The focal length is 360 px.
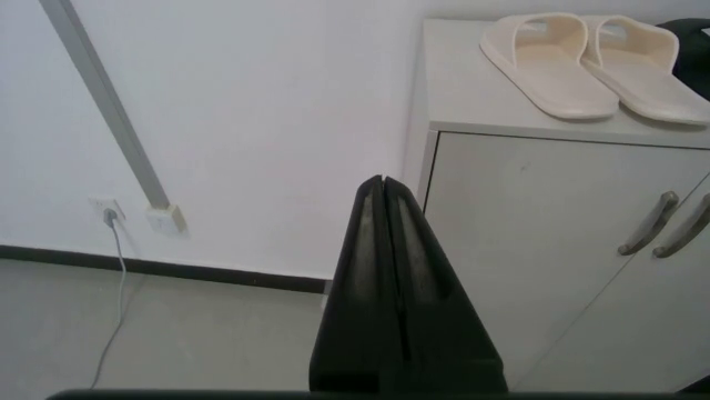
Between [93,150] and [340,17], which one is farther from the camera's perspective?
[93,150]

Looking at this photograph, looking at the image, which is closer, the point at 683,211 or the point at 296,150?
the point at 683,211

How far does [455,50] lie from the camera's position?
1.145 ft

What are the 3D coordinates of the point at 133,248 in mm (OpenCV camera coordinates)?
(-522, 108, 867)

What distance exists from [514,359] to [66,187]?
89.0 centimetres

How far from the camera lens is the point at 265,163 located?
2.094ft

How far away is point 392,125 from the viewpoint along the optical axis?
55.6 centimetres

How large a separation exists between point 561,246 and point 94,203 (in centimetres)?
85.5

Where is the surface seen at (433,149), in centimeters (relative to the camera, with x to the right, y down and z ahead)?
(6.2, -4.1, 28.0)

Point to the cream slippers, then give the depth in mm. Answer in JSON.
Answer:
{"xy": [587, 61], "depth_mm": 299}

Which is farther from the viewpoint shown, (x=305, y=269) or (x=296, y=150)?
(x=305, y=269)

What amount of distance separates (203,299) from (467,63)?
80.9 centimetres

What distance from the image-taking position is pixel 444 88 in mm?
294

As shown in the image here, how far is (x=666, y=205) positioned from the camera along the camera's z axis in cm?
29.6

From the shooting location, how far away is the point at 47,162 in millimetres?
695

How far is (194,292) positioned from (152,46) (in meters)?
0.594

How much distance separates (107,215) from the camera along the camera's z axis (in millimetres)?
779

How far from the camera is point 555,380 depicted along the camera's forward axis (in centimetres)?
58.8
